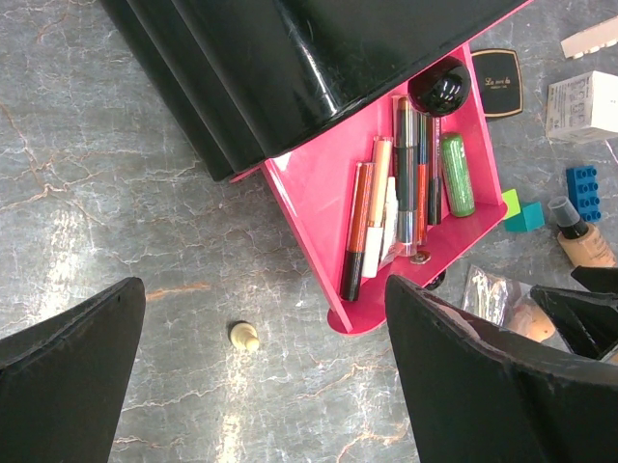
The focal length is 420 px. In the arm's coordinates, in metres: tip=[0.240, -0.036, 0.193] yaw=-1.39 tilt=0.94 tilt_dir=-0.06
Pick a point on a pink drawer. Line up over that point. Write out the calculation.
Pink drawer: at (311, 174)
Where the gripper would land: (189, 261)
Offset right in the image ≈ 0.072 m
Offset up in the image ≈ 0.061 m
Image right, in the arm's axes = (cos(yaw), sin(yaw)) = (cos(-1.39), sin(-1.39)) = (0.180, -0.984)
Image up, in the arm's axes = (-sin(yaw), cos(yaw)) = (0.984, 0.180)
Move = offset right × image right + offset up × image up = 0.072 × (0.180, -0.984) + 0.061 × (0.984, 0.180) = (0.073, -0.060) m
New position = tip + move = (0.240, -0.036) + (0.073, -0.060) = (0.313, -0.096) m
Distance to move = √(0.073² + (-0.060)²) = 0.094 m
Lined up already (within 0.02 m)? 0.094 ≥ 0.02, so no
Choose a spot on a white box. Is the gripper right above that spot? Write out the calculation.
White box: at (590, 98)
Where the gripper would land: (189, 261)
Offset right in the image ≈ 0.381 m
Offset up in the image ≈ 0.154 m
Image right, in the arm's axes = (cos(yaw), sin(yaw)) = (cos(-1.39), sin(-1.39)) = (0.180, -0.984)
Image up, in the arm's axes = (-sin(yaw), cos(yaw)) = (0.984, 0.180)
Move = offset right × image right + offset up × image up = 0.381 × (0.180, -0.984) + 0.154 × (0.984, 0.180) = (0.220, -0.347) m
New position = tip + move = (0.240, -0.036) + (0.220, -0.347) = (0.460, -0.383) m
Distance to move = √(0.220² + (-0.347)²) = 0.411 m
Lined up (within 0.02 m)? 0.411 ≥ 0.02, so no
